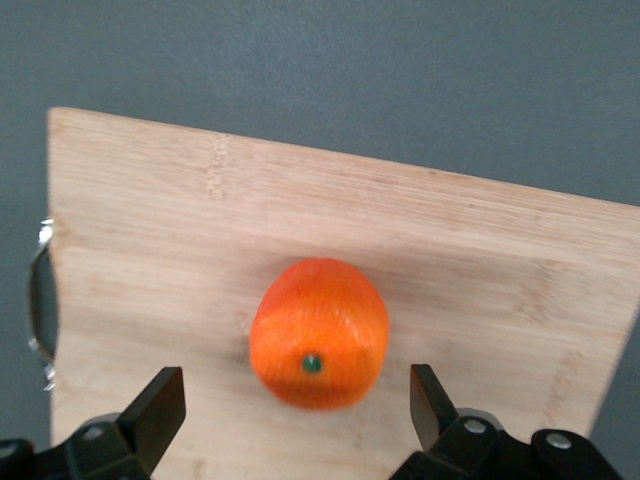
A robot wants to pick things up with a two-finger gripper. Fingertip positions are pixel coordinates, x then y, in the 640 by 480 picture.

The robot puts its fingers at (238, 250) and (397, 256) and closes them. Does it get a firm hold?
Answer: No

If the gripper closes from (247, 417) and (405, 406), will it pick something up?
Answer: No

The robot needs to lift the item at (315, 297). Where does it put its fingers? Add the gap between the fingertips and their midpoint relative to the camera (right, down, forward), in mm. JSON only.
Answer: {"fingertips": [[236, 315], [406, 335]], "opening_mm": 86, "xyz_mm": [-1, 41, 195]}

